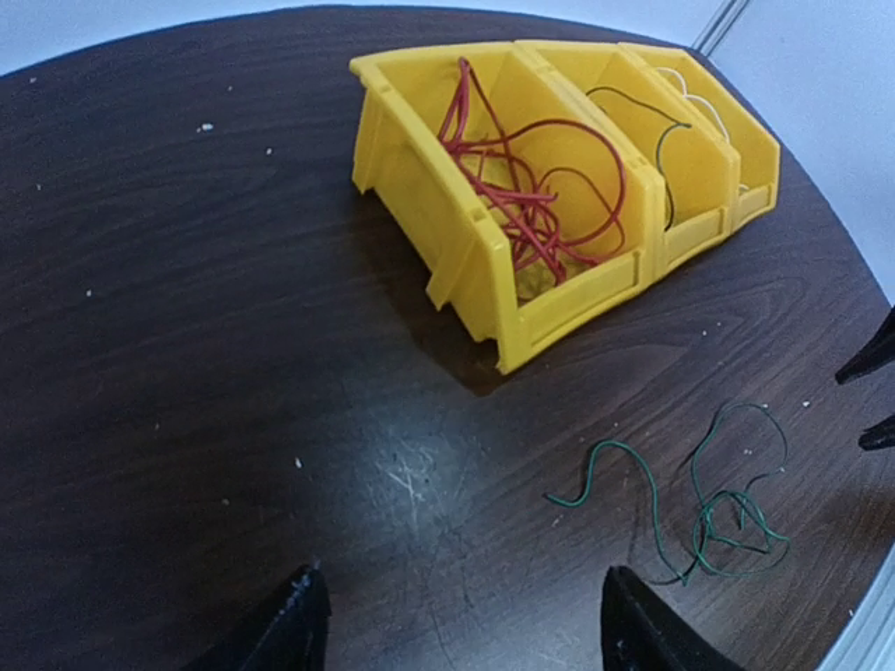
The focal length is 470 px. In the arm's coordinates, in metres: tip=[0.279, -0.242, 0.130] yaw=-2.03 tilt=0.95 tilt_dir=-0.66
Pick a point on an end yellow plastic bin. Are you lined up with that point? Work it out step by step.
End yellow plastic bin: at (402, 161)
Spot straight below the gripper: (395, 586)
Offset right in the image ≈ -0.019 m
Offset up in the image ≈ 0.199 m
Image right, in the arm's axes = (cos(yaw), sin(yaw)) = (cos(-2.03), sin(-2.03)) = (-0.443, -0.896)
Image up, in the arm's axes = (-sin(yaw), cos(yaw)) = (0.896, -0.443)
Move = offset right * image right + offset up * image up = -0.019 * (-0.443, -0.896) + 0.199 * (0.896, -0.443) = (0.187, -0.071) m
Goal = tip + move = (0.279, -0.242) + (0.187, -0.071) = (0.466, -0.313) m
Distance to move = sqrt(0.187^2 + (-0.071)^2) = 0.200 m
Lined up (within 0.02 m)? 0.200 >= 0.02, so no
